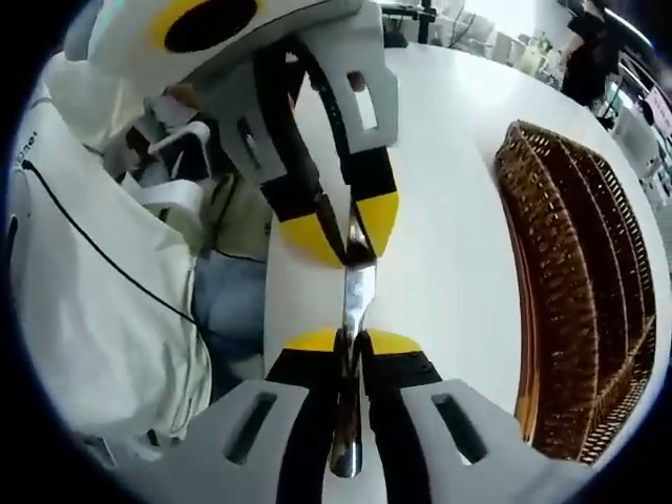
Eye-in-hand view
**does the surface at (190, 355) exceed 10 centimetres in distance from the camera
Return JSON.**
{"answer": true}

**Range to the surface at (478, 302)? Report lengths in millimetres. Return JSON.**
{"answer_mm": 128}

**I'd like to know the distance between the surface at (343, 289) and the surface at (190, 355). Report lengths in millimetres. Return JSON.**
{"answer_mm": 306}

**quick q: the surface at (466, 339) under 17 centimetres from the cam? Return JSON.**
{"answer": true}

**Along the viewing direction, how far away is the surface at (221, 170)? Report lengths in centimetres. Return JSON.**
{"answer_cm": 59.9}

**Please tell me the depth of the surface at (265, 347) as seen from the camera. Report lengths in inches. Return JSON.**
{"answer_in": 4.6}

